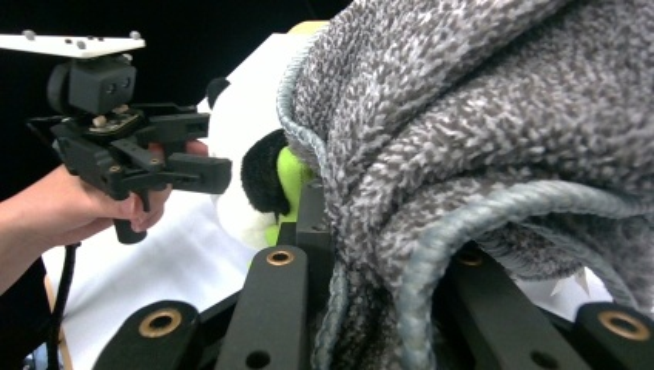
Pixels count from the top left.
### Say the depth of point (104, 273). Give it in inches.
15.8

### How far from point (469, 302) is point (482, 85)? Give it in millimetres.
41

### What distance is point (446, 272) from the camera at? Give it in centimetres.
7.1

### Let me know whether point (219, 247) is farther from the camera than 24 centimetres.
Yes.

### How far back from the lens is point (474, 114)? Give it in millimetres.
61

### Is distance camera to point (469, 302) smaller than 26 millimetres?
No.

